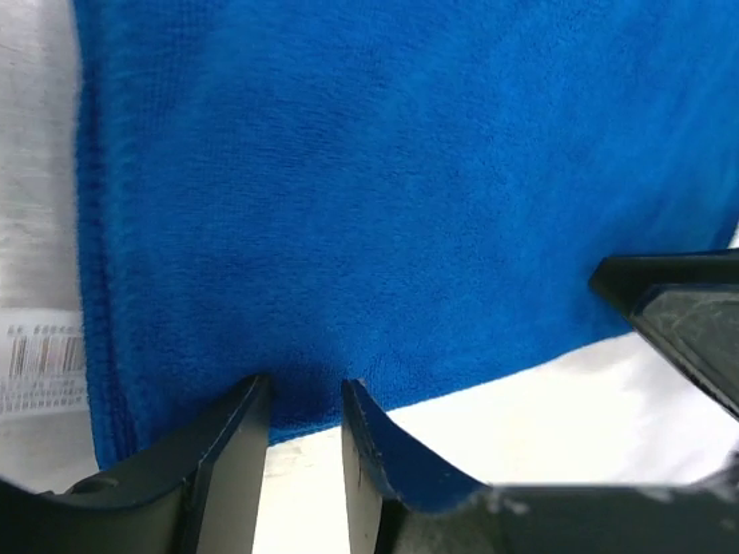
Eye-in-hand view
[request] Quick check: fingertips to the towel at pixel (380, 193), along the approach axis, how far?
[reply] It's 1.6 inches.
[request] In image terms, is the towel left of the end effector?
[reply] No
[request] Do I correct left or right to get aligned with the white tag at pixel (26, 353)?
[reply] Hmm, left.
